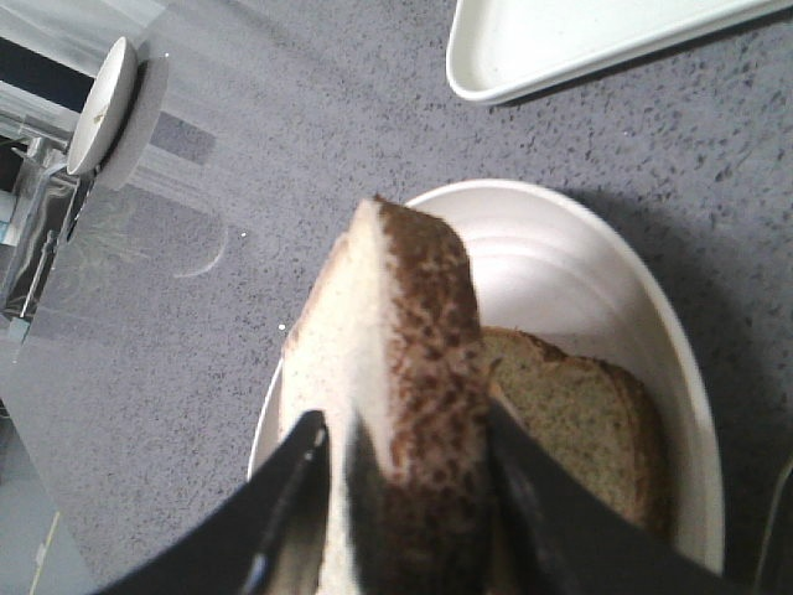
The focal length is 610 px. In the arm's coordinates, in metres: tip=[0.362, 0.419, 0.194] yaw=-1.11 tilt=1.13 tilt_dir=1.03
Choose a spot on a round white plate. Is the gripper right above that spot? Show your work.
Round white plate: at (558, 278)
Spot straight below the gripper: (408, 450)
Error right in the image ≈ -0.002 m
Error up in the image ≈ 0.060 m
Image right, in the arm's axes = (cos(yaw), sin(yaw)) = (cos(-1.11), sin(-1.11)) = (0.445, -0.896)
Image up, in the arm's axes = (-sin(yaw), cos(yaw)) = (0.896, 0.445)
Move = error right × image right + error up × image up = -0.002 × (0.445, -0.896) + 0.060 × (0.896, 0.445) = (0.053, 0.028) m
Goal = tip + move = (0.362, 0.419) + (0.053, 0.028) = (0.415, 0.447) m
Distance to move = √(0.053² + 0.028²) = 0.060 m
Lined up (within 0.02 m)? 0.060 ≥ 0.02, so no
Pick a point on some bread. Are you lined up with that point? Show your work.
Bread: at (587, 412)
Spot straight below the gripper: (408, 450)
Error right in the image ≈ 0.008 m
Error up in the image ≈ 0.015 m
Image right, in the arm's axes = (cos(yaw), sin(yaw)) = (cos(-1.11), sin(-1.11)) = (0.445, -0.896)
Image up, in the arm's axes = (-sin(yaw), cos(yaw)) = (0.896, 0.445)
Move = error right × image right + error up × image up = 0.008 × (0.445, -0.896) + 0.015 × (0.896, 0.445) = (0.017, 0.000) m
Goal = tip + move = (0.362, 0.419) + (0.017, 0.000) = (0.379, 0.419) m
Distance to move = √(0.017² + 0.000²) = 0.017 m
Lined up (within 0.02 m)? 0.017 < 0.02, so yes
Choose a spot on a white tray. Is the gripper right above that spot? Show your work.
White tray: at (513, 48)
Spot straight below the gripper: (408, 450)
Error right in the image ≈ -0.010 m, after correcting for the viewing angle (in raw pixels, the point is right of the landing spot)
Error up in the image ≈ 0.171 m
Image right, in the arm's axes = (cos(yaw), sin(yaw)) = (cos(-1.11), sin(-1.11)) = (0.445, -0.896)
Image up, in the arm's axes = (-sin(yaw), cos(yaw)) = (0.896, 0.445)
Move = error right × image right + error up × image up = -0.010 × (0.445, -0.896) + 0.171 × (0.896, 0.445) = (0.149, 0.085) m
Goal = tip + move = (0.362, 0.419) + (0.149, 0.085) = (0.511, 0.504) m
Distance to move = √(0.149² + 0.085²) = 0.172 m
Lined up (within 0.02 m)? 0.172 ≥ 0.02, so no
